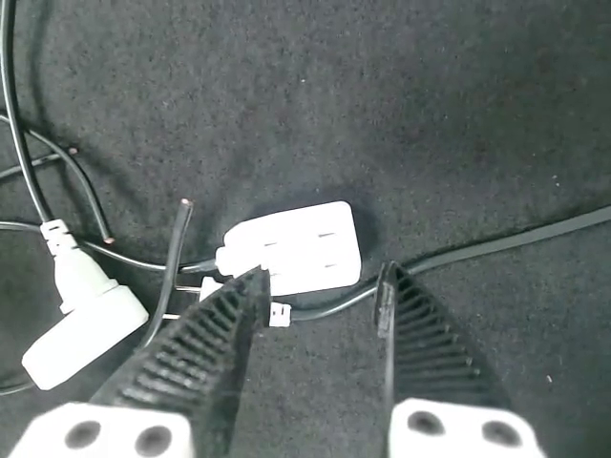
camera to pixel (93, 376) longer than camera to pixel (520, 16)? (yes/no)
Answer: yes
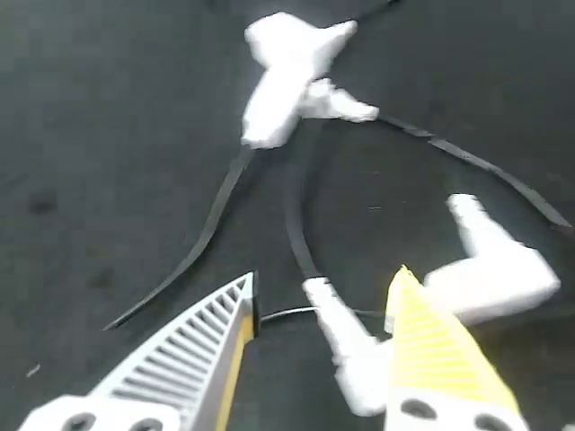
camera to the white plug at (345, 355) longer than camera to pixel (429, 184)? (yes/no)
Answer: no
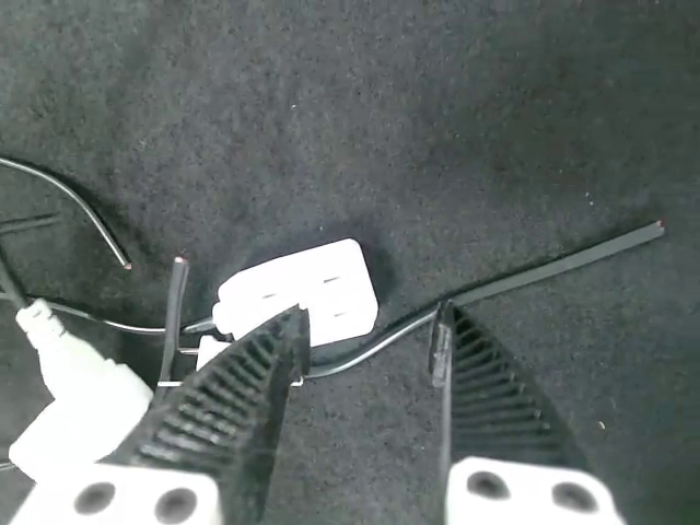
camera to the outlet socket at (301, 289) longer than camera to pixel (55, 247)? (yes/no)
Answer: no
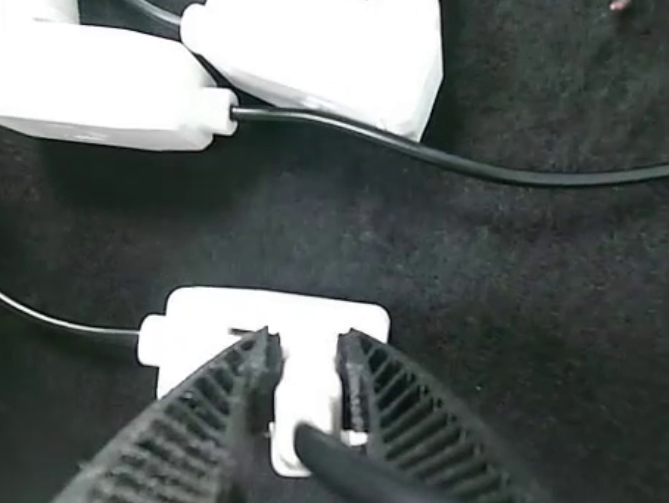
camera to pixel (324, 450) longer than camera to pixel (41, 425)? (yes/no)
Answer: no
